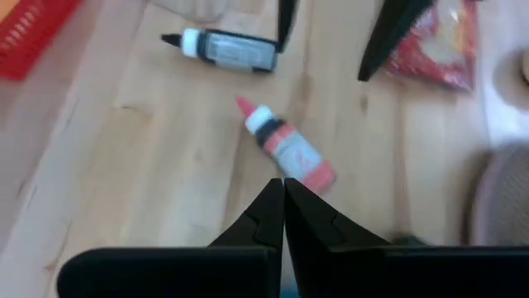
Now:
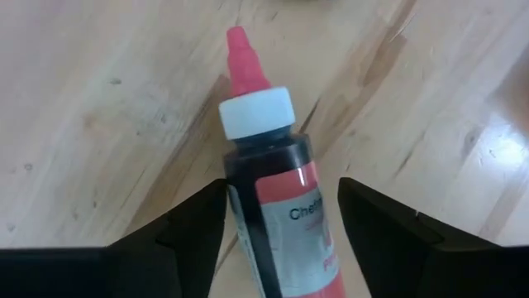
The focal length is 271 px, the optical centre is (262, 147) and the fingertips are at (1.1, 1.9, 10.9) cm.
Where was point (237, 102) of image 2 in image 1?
[252, 117]
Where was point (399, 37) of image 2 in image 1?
[309, 77]
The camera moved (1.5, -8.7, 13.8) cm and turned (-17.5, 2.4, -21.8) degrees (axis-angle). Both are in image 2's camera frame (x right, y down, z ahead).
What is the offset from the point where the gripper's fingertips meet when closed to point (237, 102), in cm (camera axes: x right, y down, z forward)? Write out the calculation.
Same point in image 1: (252, 117)
Lens distortion: small
Without the rotation = (252, 117) rotated by (17.5, -2.4, 21.8) degrees = (269, 25)
Disparity in y = 25 - 102 = -77 px
Pixels from centre = 25 - 147 = -122 px
Depth = (focal length * move down - pixels from centre * move ahead) / disparity = (271 * (-8.7) - (-122) * 13.8) / (-77) = (-2357.7 - (-1683.6)) / (-77) = -674.1 / (-77) = 8.8 cm
Right of the camera = (x - centre x) * depth / focal length = (237 - 262) * 8.8 / 271 = -0.8 cm
Down from the camera = (y - centre y) * depth / focal length = (102 - 147) * 8.8 / 271 = -1.5 cm
From the fingertips = (right, down, depth) - fingertips = (-0.8, -1.5, 8.8) - (1.1, 1.9, 10.9) = (-1.9, -3.4, -2.1) cm
Would closing now pinch that exact spot? no
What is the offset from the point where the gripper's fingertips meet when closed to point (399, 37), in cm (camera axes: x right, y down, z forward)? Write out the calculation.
Same point in image 1: (309, 77)
Lens distortion: small
Without the rotation = (309, 77) rotated by (17.5, -2.4, 21.8) degrees = (345, 6)
Disparity in x = 345 - 399 = -54 px
Pixels from centre = 345 - 262 = 83 px
Depth = (focal length * move right - pixels from centre * move ahead) / disparity = (271 * 1.5 - 83 * 13.8) / (-54) = (406.5 - 1145.4) / (-54) = -738.9 / (-54) = 13.7 cm
Right of the camera ~ 7.0 cm
Down from the camera ~ -5.7 cm
From the fingertips = (right, down, depth) - fingertips = (7.0, -5.7, 13.7) - (1.1, 1.9, 10.9) = (5.9, -7.6, 2.8) cm
Would closing now pinch that exact spot? no
